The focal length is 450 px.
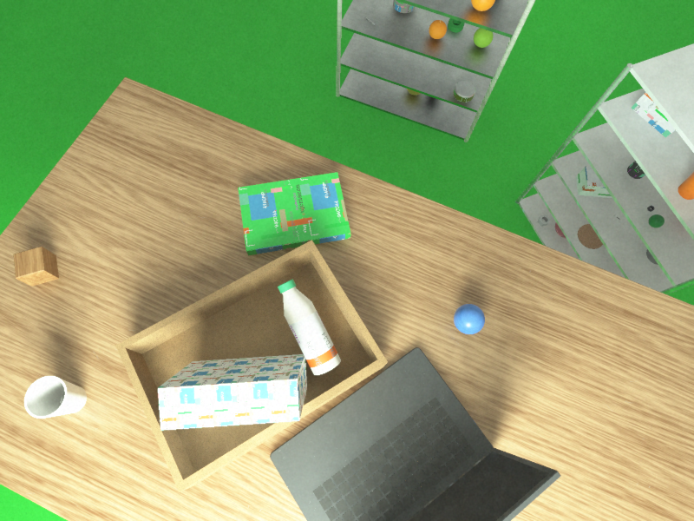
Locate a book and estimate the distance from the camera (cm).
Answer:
(293,213), 90.8 cm

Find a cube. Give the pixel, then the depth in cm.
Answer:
(36, 266), 82.5 cm

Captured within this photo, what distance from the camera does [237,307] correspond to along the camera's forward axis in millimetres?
859

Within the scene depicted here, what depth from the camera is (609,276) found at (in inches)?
35.79

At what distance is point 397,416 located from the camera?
2.598ft

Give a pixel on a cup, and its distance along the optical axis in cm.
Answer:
[52,398], 77.2 cm

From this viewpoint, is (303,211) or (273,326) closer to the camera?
(273,326)

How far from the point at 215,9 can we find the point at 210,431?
2.127 metres

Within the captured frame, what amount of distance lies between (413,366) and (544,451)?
0.270m

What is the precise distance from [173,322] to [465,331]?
52.1cm

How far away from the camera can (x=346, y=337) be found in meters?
0.846

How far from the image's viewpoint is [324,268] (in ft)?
2.677

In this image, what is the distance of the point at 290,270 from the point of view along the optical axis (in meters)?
0.873

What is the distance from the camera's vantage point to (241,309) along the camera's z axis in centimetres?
85.8

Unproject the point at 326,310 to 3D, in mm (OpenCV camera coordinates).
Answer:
(-39, 96, 863)

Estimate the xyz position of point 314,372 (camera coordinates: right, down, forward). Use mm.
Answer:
(-57, 194, 781)

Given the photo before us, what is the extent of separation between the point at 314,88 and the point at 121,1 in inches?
42.60

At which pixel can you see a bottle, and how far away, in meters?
(308, 329), 0.766 meters

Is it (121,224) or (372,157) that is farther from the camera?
(372,157)

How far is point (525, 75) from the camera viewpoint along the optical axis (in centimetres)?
212.4

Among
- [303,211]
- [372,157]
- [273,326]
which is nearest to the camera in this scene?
[273,326]
